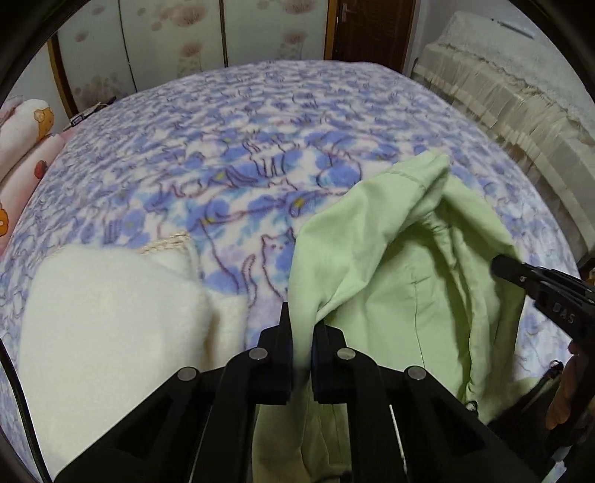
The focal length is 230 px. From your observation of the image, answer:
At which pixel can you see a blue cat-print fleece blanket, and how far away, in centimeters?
(260,148), 32.7 centimeters

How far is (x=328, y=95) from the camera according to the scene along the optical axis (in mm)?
491

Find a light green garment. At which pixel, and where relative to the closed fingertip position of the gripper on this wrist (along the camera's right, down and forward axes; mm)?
[391, 282], offset (78, -10, 46)

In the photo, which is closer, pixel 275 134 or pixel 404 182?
pixel 404 182

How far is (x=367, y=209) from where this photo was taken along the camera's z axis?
0.118 m

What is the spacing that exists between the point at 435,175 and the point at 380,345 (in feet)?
0.422

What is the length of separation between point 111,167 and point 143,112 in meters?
0.327

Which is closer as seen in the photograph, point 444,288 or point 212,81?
point 444,288

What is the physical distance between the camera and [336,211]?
12.4cm

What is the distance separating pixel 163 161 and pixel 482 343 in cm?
48.9

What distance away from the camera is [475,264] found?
0.155m

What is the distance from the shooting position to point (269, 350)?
82 millimetres

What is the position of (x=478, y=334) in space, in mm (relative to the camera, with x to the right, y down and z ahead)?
(151, 69, 135)

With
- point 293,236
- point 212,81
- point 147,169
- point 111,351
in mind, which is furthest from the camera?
point 212,81

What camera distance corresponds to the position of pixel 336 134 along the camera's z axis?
0.358 metres

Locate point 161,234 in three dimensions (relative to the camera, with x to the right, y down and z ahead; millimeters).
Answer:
(-158, -20, 235)

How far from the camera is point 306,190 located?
0.271 metres

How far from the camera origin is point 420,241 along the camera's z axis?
0.184m

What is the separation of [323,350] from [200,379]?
4.7 cm
